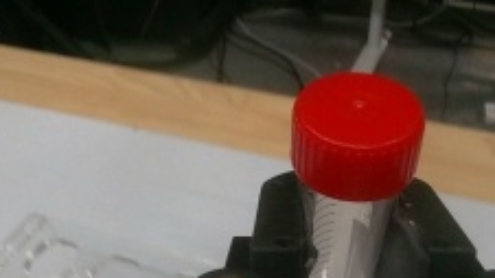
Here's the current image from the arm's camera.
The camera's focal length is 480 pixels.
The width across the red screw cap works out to 1.7 cm.
